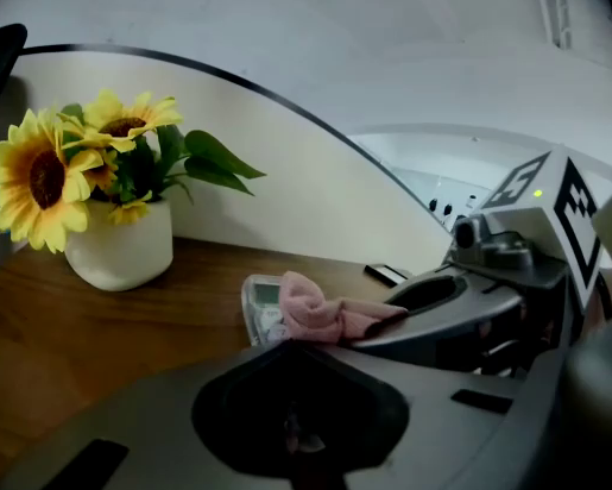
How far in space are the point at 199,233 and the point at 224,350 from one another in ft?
0.71

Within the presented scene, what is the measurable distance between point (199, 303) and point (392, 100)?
119.21 inches

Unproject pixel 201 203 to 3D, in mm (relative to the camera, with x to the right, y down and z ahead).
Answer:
(-166, -68, 257)

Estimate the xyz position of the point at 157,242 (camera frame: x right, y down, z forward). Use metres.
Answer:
(-0.141, -0.004, 0.139)

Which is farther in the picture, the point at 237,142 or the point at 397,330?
the point at 237,142

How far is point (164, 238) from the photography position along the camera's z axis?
0.493 ft

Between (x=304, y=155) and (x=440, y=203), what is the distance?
397.2cm

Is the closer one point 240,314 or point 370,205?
point 240,314

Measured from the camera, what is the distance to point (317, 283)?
0.29 m

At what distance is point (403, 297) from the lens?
0.422ft

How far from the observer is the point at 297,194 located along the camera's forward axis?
1.125 feet

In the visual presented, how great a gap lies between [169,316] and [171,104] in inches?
6.74

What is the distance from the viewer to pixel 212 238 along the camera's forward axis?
0.938ft

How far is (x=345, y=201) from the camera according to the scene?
41.2 centimetres

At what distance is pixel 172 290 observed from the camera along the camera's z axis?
149 millimetres

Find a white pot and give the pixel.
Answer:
[120,247]

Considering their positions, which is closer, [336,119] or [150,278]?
[150,278]

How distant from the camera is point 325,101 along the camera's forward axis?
290.3 centimetres
